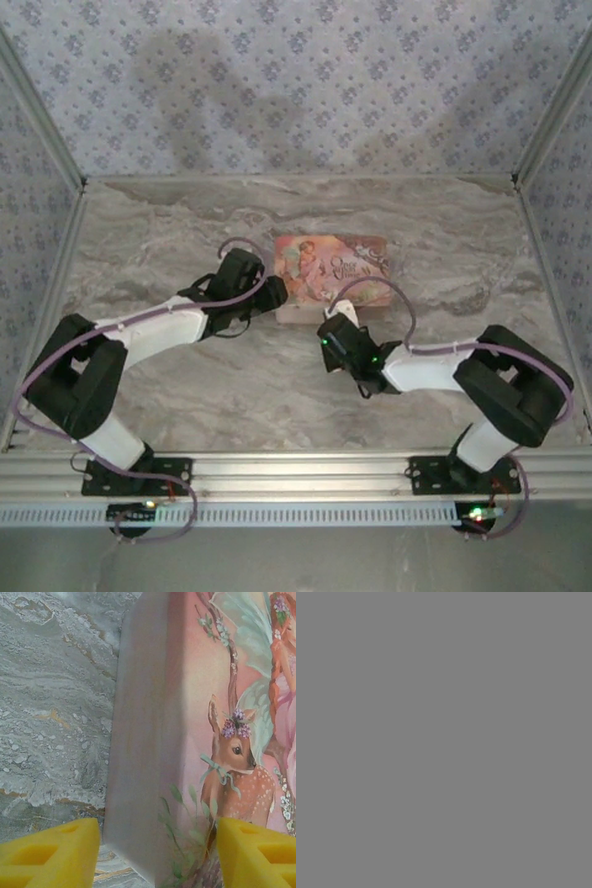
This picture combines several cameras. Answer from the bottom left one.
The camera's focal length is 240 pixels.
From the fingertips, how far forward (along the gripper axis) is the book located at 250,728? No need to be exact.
About 3 centimeters
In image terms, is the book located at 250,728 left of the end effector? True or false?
False
